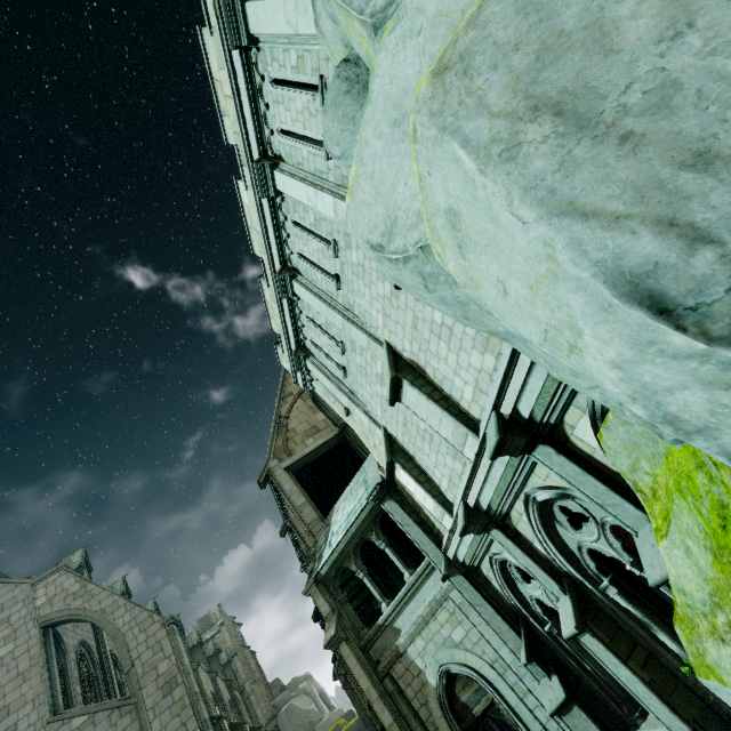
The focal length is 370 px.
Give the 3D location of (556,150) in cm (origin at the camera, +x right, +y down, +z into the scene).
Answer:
(79, -89, 151)

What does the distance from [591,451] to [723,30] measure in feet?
17.6

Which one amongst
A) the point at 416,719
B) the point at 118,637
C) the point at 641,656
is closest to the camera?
the point at 641,656

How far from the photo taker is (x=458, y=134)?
1.77m

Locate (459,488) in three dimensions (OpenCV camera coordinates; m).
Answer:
(2.29, 2.99, 8.89)

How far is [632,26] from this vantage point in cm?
140

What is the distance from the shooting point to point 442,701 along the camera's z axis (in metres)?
10.2

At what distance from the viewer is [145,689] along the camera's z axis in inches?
609

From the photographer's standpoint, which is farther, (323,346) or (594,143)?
(323,346)

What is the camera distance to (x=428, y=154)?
2.00 m

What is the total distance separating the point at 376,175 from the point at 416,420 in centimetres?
651

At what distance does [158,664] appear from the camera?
52.6ft

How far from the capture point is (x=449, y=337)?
22.7 feet

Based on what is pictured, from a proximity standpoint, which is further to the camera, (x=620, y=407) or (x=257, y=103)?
(x=257, y=103)

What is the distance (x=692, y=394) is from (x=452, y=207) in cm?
144

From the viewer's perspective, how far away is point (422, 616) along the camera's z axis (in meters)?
11.0

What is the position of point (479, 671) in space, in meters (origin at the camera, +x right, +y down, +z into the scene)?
(3.07, 8.24, 9.86)

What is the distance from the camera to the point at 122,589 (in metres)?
28.7

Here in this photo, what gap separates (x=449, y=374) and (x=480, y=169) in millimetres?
5893

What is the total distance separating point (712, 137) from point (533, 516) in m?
7.53

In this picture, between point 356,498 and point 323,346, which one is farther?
point 356,498

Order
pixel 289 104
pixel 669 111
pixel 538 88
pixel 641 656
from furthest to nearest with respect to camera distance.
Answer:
1. pixel 289 104
2. pixel 641 656
3. pixel 538 88
4. pixel 669 111

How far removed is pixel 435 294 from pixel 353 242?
466 centimetres
